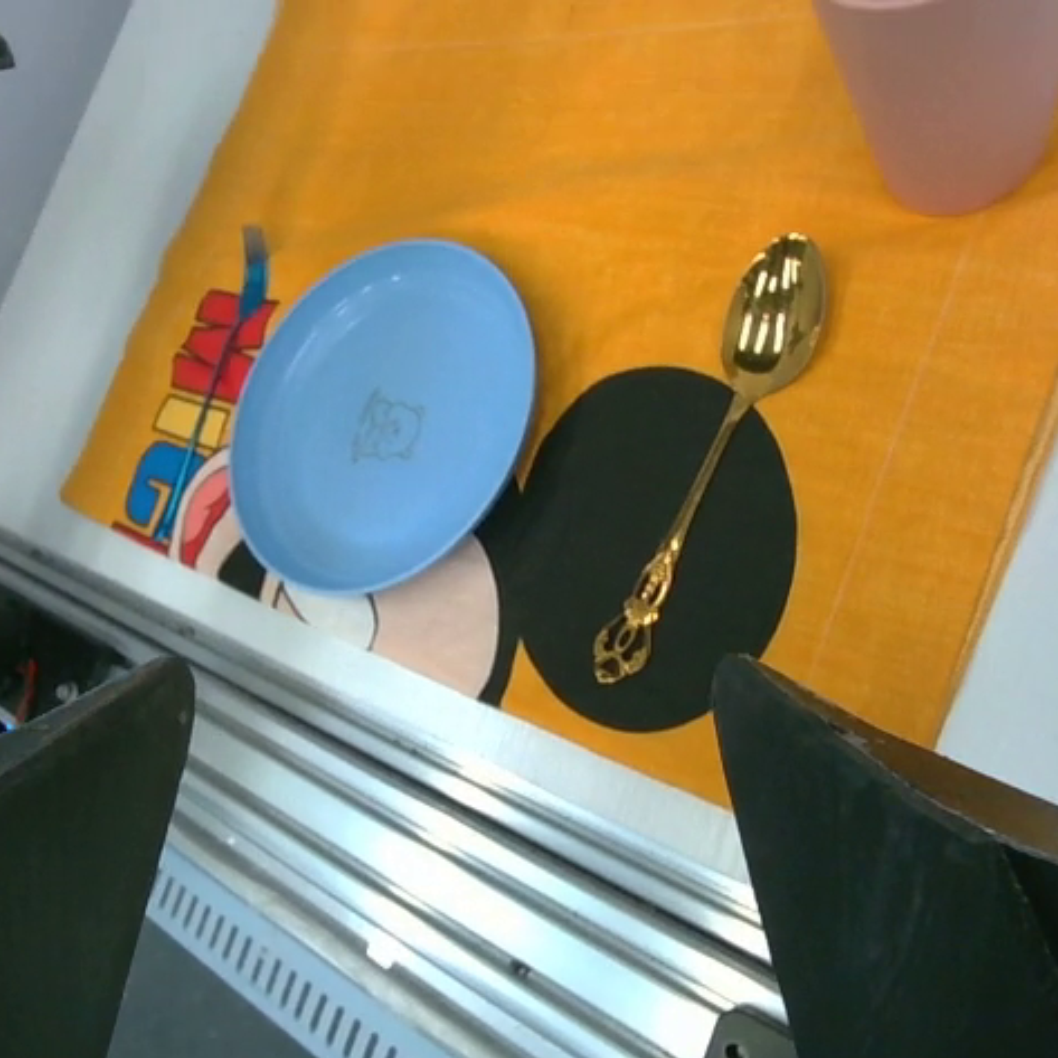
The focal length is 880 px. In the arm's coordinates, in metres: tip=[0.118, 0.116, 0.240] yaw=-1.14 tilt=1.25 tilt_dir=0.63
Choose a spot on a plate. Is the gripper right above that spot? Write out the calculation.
Plate: at (383, 414)
Spot straight below the gripper: (761, 764)
Error right in the image ≈ -0.184 m
Error up in the image ≈ 0.196 m
Image right, in the arm's axes = (cos(yaw), sin(yaw)) = (cos(-1.14), sin(-1.14)) = (0.418, -0.909)
Image up, in the arm's axes = (-sin(yaw), cos(yaw)) = (0.909, 0.418)
Move = error right × image right + error up × image up = -0.184 × (0.418, -0.909) + 0.196 × (0.909, 0.418) = (0.101, 0.249) m
Target = tip + move = (0.118, 0.116) + (0.101, 0.249) = (0.219, 0.365) m
Length of the move = √(0.101² + 0.249²) = 0.269 m
Lined up (within 0.02 m)? 0.269 ≥ 0.02, so no
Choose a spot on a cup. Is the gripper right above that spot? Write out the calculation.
Cup: at (942, 90)
Spot straight below the gripper: (761, 764)
Error right in the image ≈ 0.101 m
Error up in the image ≈ 0.208 m
Image right, in the arm's axes = (cos(yaw), sin(yaw)) = (cos(-1.14), sin(-1.14)) = (0.418, -0.909)
Image up, in the arm's axes = (-sin(yaw), cos(yaw)) = (0.909, 0.418)
Move = error right × image right + error up × image up = 0.101 × (0.418, -0.909) + 0.208 × (0.909, 0.418) = (0.231, -0.005) m
Target = tip + move = (0.118, 0.116) + (0.231, -0.005) = (0.349, 0.111) m
Length of the move = √(0.231² + (-0.005)²) = 0.231 m
Lined up (within 0.02 m)? 0.231 ≥ 0.02, so no
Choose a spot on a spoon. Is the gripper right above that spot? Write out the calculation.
Spoon: at (707, 470)
Spot straight below the gripper: (761, 764)
Error right in the image ≈ -0.009 m
Error up in the image ≈ 0.124 m
Image right, in the arm's axes = (cos(yaw), sin(yaw)) = (cos(-1.14), sin(-1.14)) = (0.418, -0.909)
Image up, in the arm's axes = (-sin(yaw), cos(yaw)) = (0.909, 0.418)
Move = error right × image right + error up × image up = -0.009 × (0.418, -0.909) + 0.124 × (0.909, 0.418) = (0.109, 0.060) m
Target = tip + move = (0.118, 0.116) + (0.109, 0.060) = (0.227, 0.176) m
Length of the move = √(0.109² + 0.060²) = 0.124 m
Lined up (within 0.02 m)? 0.124 ≥ 0.02, so no
